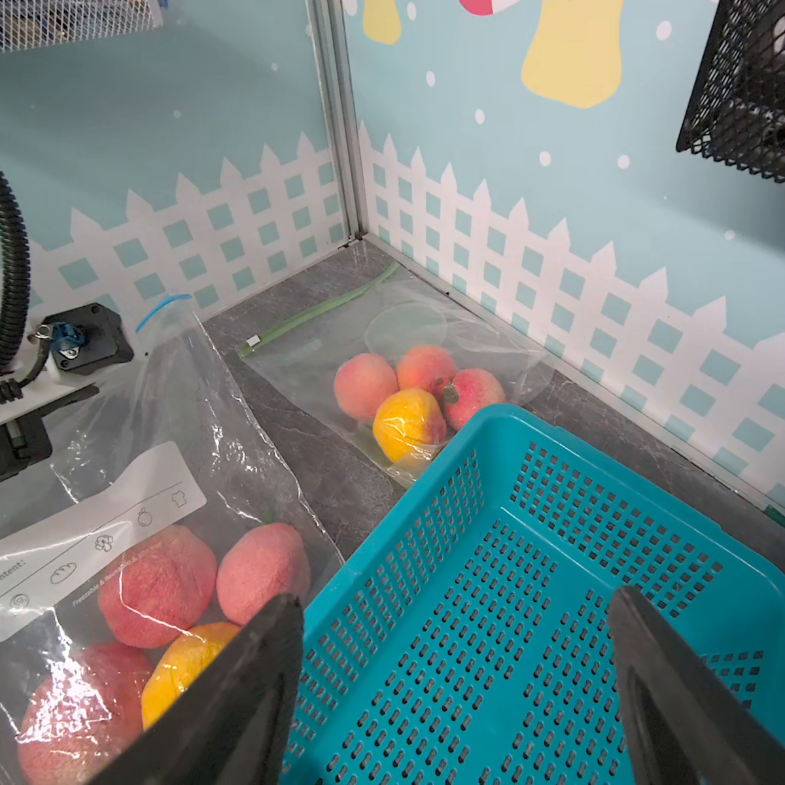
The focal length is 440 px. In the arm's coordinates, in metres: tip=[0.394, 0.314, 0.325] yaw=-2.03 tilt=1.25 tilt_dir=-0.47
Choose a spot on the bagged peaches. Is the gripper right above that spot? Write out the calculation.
Bagged peaches: pixel (263, 570)
Where the gripper would land: (436, 782)
Error right in the image ~ -0.142 m
Error up in the image ~ 0.113 m
Image right, in the arm's axes = (cos(yaw), sin(yaw)) = (cos(-2.03), sin(-2.03)) = (-0.443, -0.896)
Image up, in the arm's axes = (-sin(yaw), cos(yaw)) = (0.896, -0.443)
Move = error right * image right + error up * image up = -0.142 * (-0.443, -0.896) + 0.113 * (0.896, -0.443) = (0.164, 0.077) m
Target = tip + move = (0.394, 0.314) + (0.164, 0.077) = (0.558, 0.391) m
Length of the move = sqrt(0.164**2 + 0.077**2) = 0.181 m
Lined up (within 0.02 m)? 0.181 >= 0.02, so no
